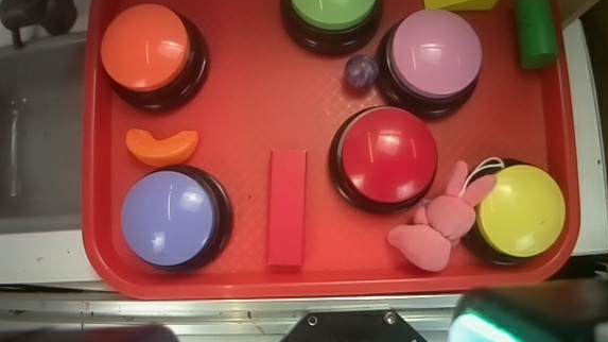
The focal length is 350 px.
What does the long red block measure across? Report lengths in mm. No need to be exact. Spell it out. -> twenty-eight millimetres
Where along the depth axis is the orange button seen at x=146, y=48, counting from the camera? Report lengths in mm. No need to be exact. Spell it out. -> two hundred sixty-one millimetres
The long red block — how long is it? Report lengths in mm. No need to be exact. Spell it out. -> ninety-one millimetres
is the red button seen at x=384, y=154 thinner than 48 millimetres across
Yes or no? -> no
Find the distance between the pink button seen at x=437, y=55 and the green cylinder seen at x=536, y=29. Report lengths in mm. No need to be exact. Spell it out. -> one hundred one millimetres
